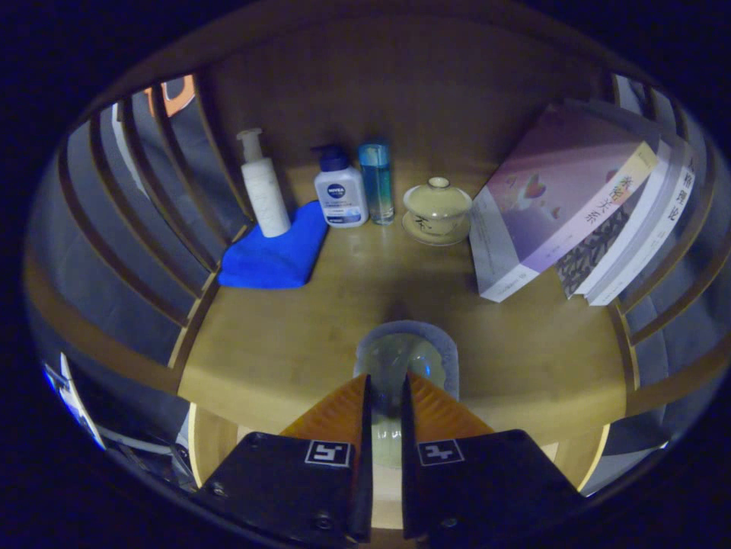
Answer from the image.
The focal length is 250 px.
**Question:** What distance separates the lidded cup @ (438,210) from the camera? Report lengths in cm.
**Answer:** about 25.7 cm

**Question:** What distance separates the point at (198,197) from the camera? Report lengths in cm.
**Answer:** about 24.9 cm

**Question:** What distance separates the blue cloth @ (272,255) from the camera? Report lengths in cm.
**Answer:** about 29.4 cm

**Question:** What distance separates the point at (470,170) from the camera? Report lengths in cm.
**Answer:** about 27.5 cm

**Question:** What distance separates the point at (553,340) from the camera? Report lengths in cm.
**Answer:** about 19.0 cm

